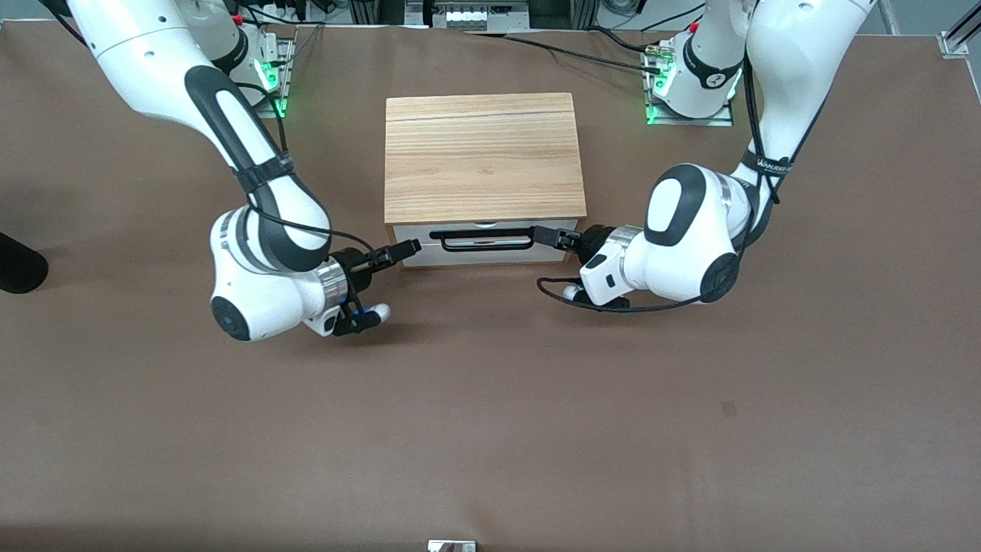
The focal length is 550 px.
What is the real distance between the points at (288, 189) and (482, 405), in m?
0.57
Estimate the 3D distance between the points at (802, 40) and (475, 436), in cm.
77.1
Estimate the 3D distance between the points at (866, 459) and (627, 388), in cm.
44.8
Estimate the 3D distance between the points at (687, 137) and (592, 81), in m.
0.26
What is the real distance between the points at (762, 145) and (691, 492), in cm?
61.0
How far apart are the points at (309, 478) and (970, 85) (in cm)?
172.0
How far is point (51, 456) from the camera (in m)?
1.02
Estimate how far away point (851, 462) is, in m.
1.01
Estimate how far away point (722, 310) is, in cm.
111.4
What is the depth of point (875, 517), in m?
0.98
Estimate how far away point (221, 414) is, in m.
1.05
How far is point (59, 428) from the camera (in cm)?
103.7
